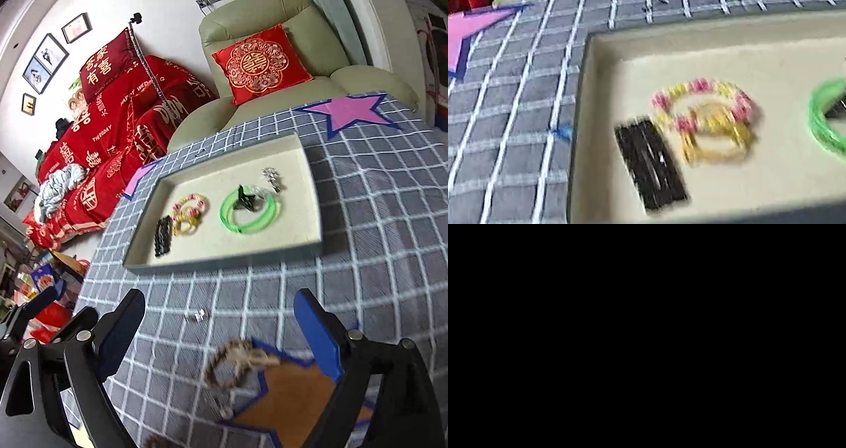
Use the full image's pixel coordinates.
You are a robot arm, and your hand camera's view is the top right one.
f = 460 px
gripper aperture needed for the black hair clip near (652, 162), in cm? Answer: 3.2 cm
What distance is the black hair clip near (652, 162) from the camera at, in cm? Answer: 30.2 cm
